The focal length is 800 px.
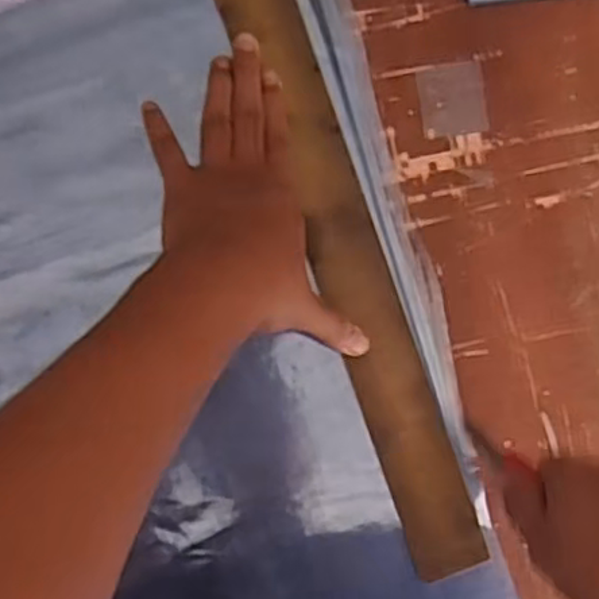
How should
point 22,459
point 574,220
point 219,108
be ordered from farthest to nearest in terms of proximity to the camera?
point 574,220 → point 219,108 → point 22,459

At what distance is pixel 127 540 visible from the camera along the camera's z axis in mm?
294

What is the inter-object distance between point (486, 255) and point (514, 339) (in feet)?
0.193

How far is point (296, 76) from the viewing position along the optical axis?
0.514 meters

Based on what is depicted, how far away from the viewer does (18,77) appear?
499 millimetres

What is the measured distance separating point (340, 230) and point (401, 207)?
46 mm

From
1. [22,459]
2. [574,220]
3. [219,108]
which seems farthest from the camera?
[574,220]

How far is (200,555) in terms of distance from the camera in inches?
19.86

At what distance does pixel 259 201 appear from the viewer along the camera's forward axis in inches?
17.41

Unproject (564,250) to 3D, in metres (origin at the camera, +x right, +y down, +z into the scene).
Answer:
(0.180, -0.033, 0.536)

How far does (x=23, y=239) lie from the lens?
1.635 feet

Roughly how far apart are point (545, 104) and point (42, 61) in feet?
1.051

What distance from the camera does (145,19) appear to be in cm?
51.1

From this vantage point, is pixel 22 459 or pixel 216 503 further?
pixel 216 503

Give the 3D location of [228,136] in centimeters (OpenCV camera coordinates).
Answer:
(-4.1, -9.4, 48.2)

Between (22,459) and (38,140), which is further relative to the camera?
(38,140)

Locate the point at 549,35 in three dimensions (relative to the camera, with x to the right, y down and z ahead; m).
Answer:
(0.168, -0.176, 0.545)

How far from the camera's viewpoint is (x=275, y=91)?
0.506 m

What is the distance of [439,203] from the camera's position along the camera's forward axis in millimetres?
530

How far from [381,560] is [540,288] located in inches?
8.24

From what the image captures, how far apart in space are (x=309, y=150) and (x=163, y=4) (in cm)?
12.5

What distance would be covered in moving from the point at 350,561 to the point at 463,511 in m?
0.080

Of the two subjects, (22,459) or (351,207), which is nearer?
(22,459)
